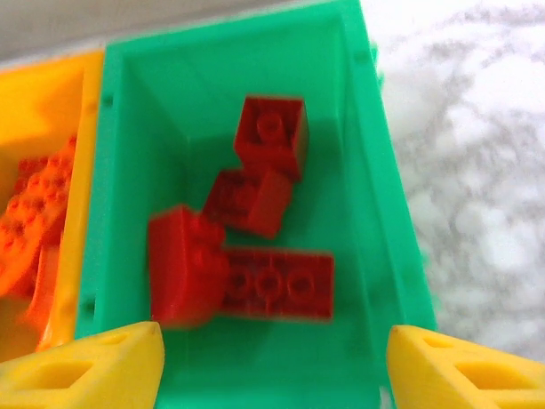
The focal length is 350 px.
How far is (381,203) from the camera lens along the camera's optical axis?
0.395 ft

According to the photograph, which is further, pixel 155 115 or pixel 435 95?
pixel 435 95

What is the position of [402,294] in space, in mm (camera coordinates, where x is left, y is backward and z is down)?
(-41, -110, 29)

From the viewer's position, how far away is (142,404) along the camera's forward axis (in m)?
0.08

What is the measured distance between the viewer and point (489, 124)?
0.670 ft

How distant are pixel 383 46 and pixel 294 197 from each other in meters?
0.12

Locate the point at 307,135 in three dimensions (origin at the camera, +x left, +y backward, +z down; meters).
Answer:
(-0.020, -0.201, -0.040)

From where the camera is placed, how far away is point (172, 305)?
145 mm

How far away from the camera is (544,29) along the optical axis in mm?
218

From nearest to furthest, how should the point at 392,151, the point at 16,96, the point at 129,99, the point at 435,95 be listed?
the point at 392,151 → the point at 129,99 → the point at 16,96 → the point at 435,95

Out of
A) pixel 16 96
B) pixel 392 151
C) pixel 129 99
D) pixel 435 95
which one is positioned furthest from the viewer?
pixel 435 95

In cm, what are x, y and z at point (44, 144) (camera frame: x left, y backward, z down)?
(14.5, -22.2, -3.8)

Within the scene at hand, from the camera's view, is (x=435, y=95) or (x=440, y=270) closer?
(x=440, y=270)

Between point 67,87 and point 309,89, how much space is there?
12.6cm

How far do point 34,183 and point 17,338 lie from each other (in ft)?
0.31

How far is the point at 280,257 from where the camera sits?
0.17 m

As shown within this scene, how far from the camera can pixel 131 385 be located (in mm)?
75

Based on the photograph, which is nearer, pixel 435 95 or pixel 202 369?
pixel 202 369

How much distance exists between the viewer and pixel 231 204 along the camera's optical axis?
190 mm

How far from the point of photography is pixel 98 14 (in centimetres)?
28.9

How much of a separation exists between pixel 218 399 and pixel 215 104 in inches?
5.82

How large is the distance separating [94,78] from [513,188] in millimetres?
224

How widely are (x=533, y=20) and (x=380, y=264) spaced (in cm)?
20.7
